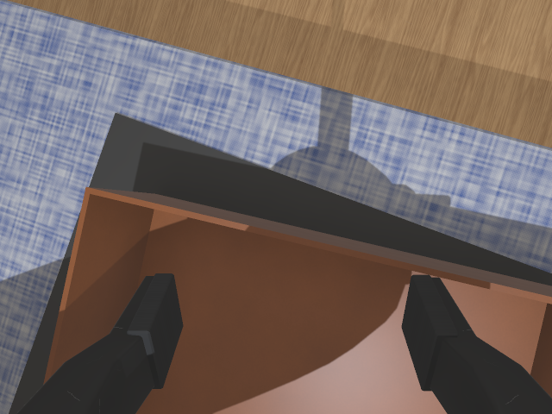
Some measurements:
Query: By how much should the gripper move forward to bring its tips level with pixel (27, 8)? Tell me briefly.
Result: 0.16 metres from the fingertips.
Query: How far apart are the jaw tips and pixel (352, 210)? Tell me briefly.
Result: 0.08 metres, roughly.
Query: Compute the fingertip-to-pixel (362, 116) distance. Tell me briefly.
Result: Roughly 0.12 metres.
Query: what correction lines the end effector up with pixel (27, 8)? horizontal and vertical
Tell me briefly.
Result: Roughly 0.16 metres to the left and 0.09 metres up.
